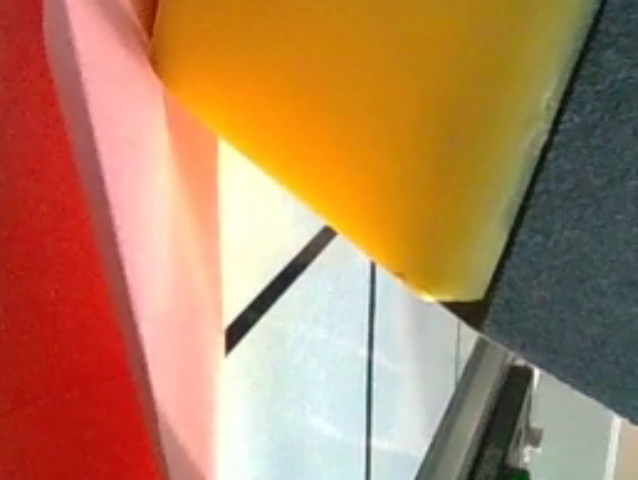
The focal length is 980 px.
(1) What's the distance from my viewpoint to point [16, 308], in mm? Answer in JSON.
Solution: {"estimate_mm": 83}
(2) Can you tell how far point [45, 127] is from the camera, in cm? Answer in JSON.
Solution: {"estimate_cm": 8.4}
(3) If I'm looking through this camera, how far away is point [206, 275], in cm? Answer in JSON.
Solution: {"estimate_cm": 10.2}
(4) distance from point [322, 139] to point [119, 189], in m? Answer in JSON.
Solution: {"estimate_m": 0.019}
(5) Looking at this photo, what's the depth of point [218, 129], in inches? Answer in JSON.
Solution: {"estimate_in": 3.7}
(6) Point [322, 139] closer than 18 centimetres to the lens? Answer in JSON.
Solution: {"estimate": true}
